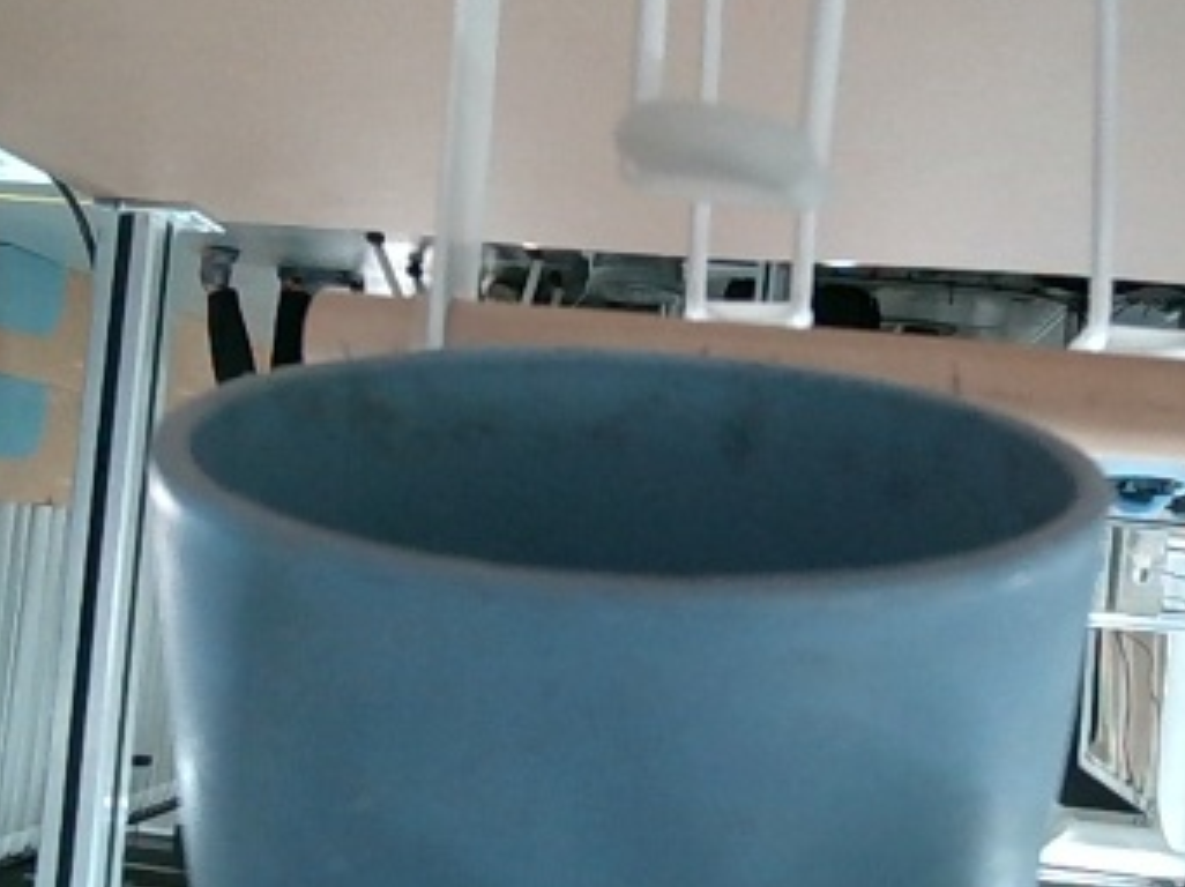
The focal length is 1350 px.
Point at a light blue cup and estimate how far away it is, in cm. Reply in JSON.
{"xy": [621, 698], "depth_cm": 8.1}
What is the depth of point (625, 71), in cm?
55.1
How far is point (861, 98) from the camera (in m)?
0.56
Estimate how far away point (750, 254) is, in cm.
83.8
